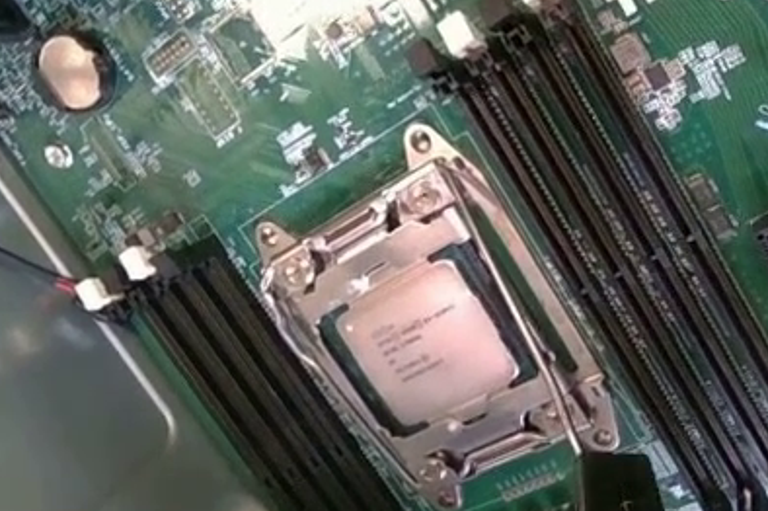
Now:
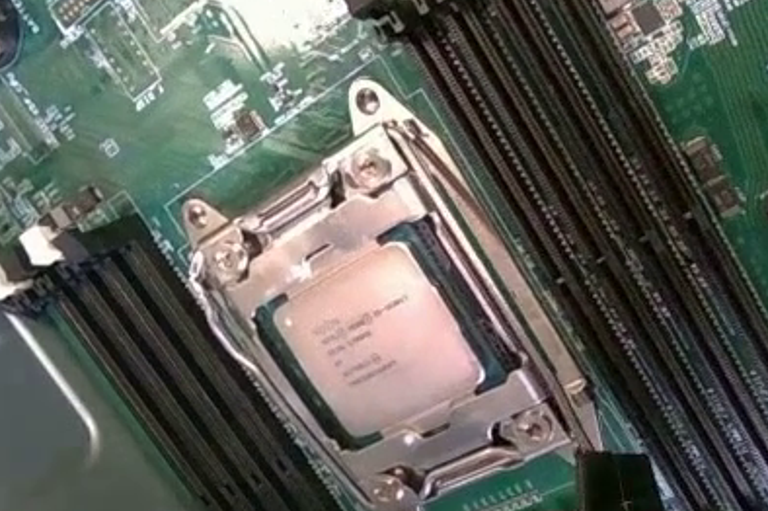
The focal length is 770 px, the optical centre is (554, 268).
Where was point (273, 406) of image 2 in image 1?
[331, 400]
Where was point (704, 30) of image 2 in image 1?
[703, 87]
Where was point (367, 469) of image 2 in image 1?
[414, 453]
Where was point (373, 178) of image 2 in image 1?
[425, 206]
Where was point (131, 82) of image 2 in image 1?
[214, 123]
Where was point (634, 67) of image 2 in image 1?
[646, 116]
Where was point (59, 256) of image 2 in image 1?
[152, 272]
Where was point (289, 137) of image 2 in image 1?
[351, 171]
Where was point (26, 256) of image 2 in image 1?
[124, 272]
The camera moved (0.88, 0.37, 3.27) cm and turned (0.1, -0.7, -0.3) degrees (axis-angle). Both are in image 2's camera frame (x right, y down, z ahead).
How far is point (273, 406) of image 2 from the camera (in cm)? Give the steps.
Match in image 1: (331, 400)
Lens distortion: small
Corrected for the turn = (331, 400) rotated by (-0.1, 0.7, 0.3) degrees = (340, 400)
Disparity in x = 340 − 273 = 67 px
Pixels from centre = 340 − 554 = -214 px
Depth = (focal length × move right − pixels from centre × move ahead) ÷ disparity = (770 × 0.88 − (-214) × 3.27) ÷ 67 = (677.6 − (-699.78)) ÷ 67 = 1377.38 ÷ 67 = 20.6 cm
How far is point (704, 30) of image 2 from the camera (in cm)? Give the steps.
Match in image 1: (703, 87)
Lens distortion: small
Corrected for the turn = (703, 87) rotated by (-0.1, 0.7, 0.3) degrees = (714, 89)
Disparity in y = 89 − 30 = 59 px
Pixels from centre = 89 − 268 = -179 px
Depth = (focal length × move down − pixels from centre × move ahead) ÷ disparity = (770 × 0.37 − (-179) × 3.27) ÷ 59 = (284.9 − (-585.33)) ÷ 59 = 870.23 ÷ 59 = 14.7 cm
